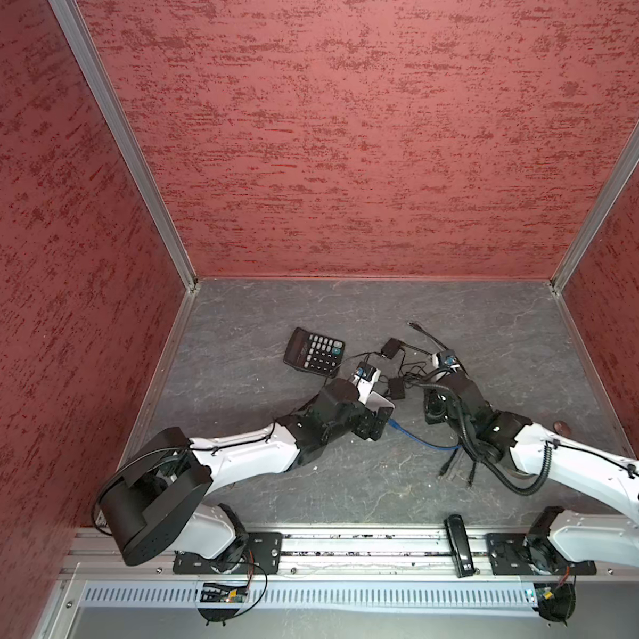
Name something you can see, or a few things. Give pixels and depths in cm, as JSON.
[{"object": "black desk calculator", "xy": [307, 351], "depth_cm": 103.4}, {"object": "black stapler", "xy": [457, 535], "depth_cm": 74.5}, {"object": "black power adapter", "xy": [394, 346], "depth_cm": 106.4}]
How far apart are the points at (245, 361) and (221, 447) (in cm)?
55.6
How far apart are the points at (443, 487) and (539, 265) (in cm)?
77.4
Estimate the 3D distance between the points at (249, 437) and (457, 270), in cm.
90.6
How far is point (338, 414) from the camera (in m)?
0.669
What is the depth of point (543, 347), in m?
1.093
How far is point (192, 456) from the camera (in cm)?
47.4
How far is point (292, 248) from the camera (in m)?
1.176
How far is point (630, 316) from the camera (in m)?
0.961
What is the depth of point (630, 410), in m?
0.959
